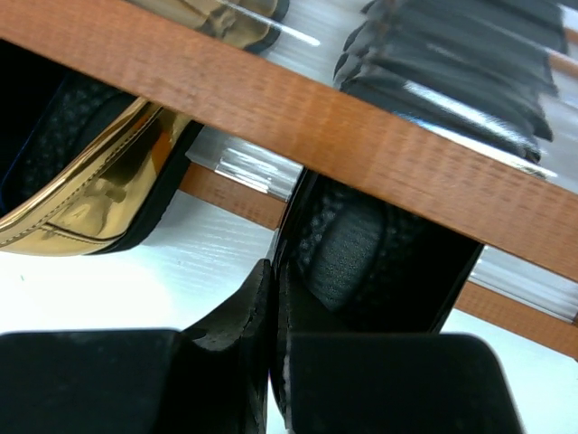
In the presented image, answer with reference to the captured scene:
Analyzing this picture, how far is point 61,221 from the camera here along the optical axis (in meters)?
0.145

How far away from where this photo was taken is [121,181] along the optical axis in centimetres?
16.3

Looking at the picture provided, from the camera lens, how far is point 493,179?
8.6 centimetres

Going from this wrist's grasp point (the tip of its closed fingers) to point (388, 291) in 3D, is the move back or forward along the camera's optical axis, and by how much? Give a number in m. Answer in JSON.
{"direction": "forward", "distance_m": 0.020}

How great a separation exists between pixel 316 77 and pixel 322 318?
182mm

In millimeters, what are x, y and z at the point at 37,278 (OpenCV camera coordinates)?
(-187, 44, 261)

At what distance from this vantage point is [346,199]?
0.169 metres

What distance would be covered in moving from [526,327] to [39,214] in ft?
0.900

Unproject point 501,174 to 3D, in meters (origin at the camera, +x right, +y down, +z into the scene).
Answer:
(0.051, -0.011, 0.086)

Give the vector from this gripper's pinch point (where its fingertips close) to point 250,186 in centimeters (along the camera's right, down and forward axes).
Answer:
(-2.0, -4.0, 7.8)

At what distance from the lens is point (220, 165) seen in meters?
0.236

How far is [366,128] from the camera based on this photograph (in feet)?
0.283

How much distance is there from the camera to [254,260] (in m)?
0.252

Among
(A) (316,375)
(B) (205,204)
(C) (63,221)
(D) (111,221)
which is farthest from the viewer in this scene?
(B) (205,204)

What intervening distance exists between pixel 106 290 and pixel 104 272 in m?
0.014

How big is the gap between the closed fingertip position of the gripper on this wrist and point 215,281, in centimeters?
12.0

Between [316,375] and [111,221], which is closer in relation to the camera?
[316,375]

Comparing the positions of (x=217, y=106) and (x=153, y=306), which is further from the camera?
(x=153, y=306)

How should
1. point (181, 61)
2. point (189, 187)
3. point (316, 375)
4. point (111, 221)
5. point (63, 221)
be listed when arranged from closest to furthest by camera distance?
point (316, 375) < point (181, 61) < point (63, 221) < point (111, 221) < point (189, 187)

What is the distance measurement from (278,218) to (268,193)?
0.055ft

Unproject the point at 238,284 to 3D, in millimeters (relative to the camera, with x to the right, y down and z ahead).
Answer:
(-37, 46, 255)

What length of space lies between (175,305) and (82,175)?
5.71 inches

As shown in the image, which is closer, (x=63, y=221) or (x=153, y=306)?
(x=63, y=221)

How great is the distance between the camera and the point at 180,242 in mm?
253

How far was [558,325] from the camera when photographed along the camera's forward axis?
227 millimetres

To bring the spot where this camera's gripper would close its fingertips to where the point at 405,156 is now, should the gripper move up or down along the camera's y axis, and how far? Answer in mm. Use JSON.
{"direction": "up", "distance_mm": 34}

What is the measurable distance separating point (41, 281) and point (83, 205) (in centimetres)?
15.5
